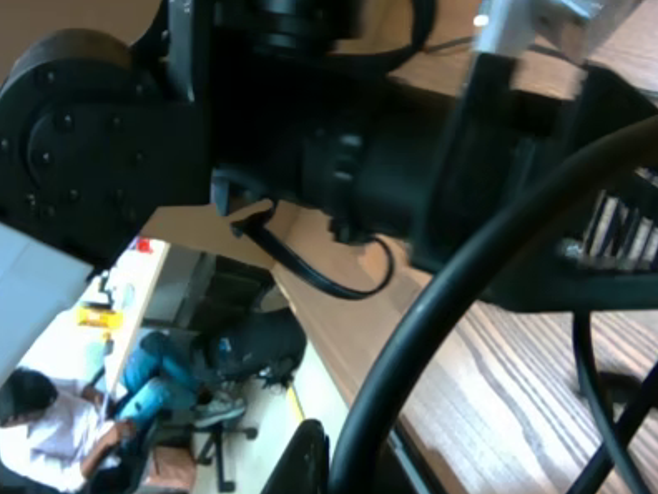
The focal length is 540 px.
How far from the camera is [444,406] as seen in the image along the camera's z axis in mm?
528

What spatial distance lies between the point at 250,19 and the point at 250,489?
9.704 feet

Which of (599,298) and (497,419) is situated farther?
(497,419)

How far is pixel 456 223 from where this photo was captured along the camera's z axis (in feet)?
0.49

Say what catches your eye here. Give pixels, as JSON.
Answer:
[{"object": "black cable", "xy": [391, 381]}]

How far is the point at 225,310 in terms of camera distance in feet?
9.21

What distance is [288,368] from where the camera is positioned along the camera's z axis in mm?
2380

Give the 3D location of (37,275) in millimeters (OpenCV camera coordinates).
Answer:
(-99, 10, 185)

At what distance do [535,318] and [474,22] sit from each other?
1.148 ft

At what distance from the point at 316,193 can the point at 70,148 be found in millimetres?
80

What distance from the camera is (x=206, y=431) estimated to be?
3004mm

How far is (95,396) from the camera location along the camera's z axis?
2555mm

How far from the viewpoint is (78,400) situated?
96.77 inches

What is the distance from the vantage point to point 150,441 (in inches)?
103.20

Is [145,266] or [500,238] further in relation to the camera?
[145,266]

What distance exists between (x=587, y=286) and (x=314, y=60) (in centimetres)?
12.0

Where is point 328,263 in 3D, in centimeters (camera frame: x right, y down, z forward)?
(0.0, 2.4, 76.8)

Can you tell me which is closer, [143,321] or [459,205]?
[459,205]
